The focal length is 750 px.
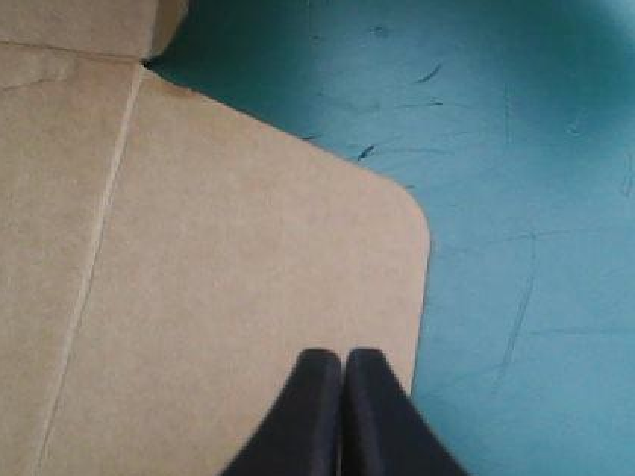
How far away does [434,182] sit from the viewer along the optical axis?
0.708 ft

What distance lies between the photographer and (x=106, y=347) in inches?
8.12

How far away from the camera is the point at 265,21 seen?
23.3 cm

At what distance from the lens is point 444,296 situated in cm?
20.9

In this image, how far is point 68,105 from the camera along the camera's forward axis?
226 millimetres

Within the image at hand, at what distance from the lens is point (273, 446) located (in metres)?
0.09

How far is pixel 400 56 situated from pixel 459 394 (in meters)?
0.10

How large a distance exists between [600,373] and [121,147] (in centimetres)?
14.9

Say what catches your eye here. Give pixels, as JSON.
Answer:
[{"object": "box", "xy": [0, 332]}]

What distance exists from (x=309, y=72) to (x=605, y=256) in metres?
0.10

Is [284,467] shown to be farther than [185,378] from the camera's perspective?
No

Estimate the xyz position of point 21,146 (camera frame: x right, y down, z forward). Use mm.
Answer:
(-87, -27, 224)

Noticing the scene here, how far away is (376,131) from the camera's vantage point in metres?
0.22

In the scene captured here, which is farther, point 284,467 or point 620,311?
point 620,311

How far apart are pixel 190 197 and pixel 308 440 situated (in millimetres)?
137

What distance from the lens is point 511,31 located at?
22.3 centimetres

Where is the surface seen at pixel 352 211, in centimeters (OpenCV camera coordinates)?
(1.0, -0.8, 21.4)

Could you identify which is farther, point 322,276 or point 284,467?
point 322,276
